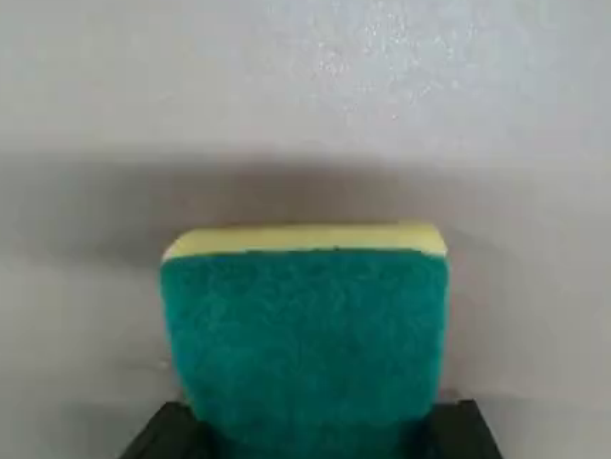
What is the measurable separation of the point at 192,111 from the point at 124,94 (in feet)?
0.059

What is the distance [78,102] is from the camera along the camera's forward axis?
0.491ft

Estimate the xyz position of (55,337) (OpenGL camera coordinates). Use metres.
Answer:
(-0.071, -0.031, -0.161)

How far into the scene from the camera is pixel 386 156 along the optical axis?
0.148m

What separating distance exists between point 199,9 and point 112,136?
4.0 cm

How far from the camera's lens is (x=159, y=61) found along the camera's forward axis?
0.147 m

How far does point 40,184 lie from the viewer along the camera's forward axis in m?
0.154

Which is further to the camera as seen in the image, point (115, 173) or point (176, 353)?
point (115, 173)

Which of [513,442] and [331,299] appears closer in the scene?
[331,299]

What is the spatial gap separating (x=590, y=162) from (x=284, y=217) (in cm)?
8.6

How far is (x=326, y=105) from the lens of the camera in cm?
14.6

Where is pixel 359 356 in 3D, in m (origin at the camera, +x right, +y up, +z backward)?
(0.013, -0.030, -0.127)

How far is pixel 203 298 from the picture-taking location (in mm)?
126

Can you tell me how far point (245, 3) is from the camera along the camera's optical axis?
14.3cm

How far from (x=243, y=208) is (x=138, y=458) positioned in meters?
0.067

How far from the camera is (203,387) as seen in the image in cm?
13.1

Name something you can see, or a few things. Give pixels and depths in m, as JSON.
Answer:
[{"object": "sponge", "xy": [304, 340], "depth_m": 0.126}]

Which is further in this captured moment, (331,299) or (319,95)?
(319,95)
